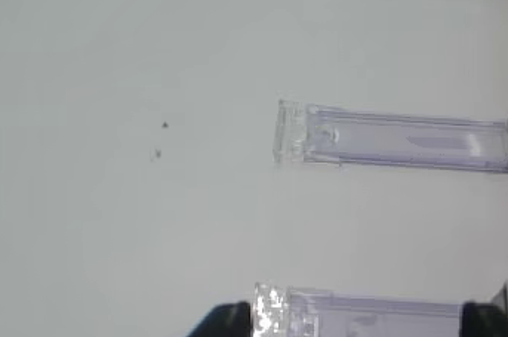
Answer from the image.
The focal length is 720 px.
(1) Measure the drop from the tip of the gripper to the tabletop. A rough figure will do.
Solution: I'd estimate 200mm.
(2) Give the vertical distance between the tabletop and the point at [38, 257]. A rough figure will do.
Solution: It's 0mm up.
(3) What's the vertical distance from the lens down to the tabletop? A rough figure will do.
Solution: The camera is at 315mm.
